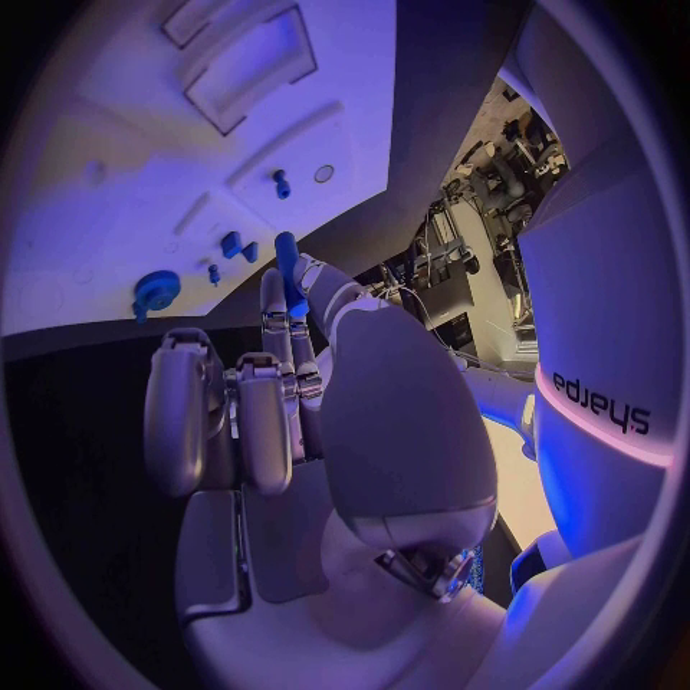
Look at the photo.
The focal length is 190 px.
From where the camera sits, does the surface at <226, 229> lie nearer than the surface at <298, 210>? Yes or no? yes
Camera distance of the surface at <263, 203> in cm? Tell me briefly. 17.2cm.
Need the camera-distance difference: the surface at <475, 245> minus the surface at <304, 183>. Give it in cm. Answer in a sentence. The surface at <475, 245> sits 222.3cm further back.
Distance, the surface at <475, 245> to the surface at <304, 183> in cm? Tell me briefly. About 325.7cm apart.
